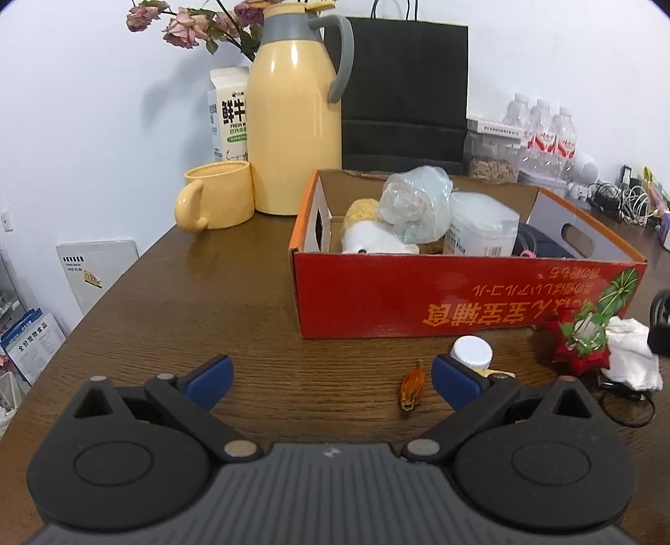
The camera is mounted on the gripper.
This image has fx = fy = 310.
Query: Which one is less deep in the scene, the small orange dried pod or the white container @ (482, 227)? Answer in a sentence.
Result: From the camera's viewpoint, the closer of the small orange dried pod and the white container @ (482, 227) is the small orange dried pod.
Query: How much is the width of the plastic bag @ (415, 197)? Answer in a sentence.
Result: A grasp on the plastic bag @ (415, 197) requires a jaw opening of about 5.7 cm.
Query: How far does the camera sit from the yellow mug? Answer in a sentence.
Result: The yellow mug appears at a camera distance of 38.3 cm.
